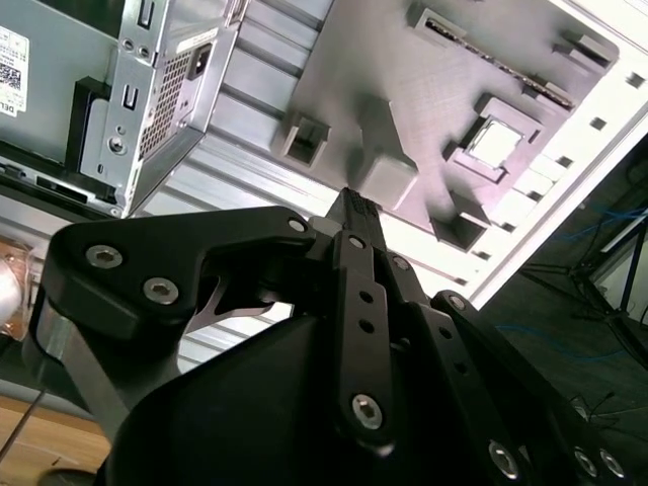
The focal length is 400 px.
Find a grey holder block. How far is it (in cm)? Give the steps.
Location: (462, 232)
Opposite edges: (445, 242), (476, 202)
Apparent size = √((476 - 445)² + (242 - 202)²) = 51 px
Real size ≈ 4.9 cm
Depth = focal length × real size / apparent size = 400 × 4.9 / 51 = 38.4 cm
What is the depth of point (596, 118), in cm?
34.5
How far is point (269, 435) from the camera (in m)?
0.061
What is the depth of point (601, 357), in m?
1.688
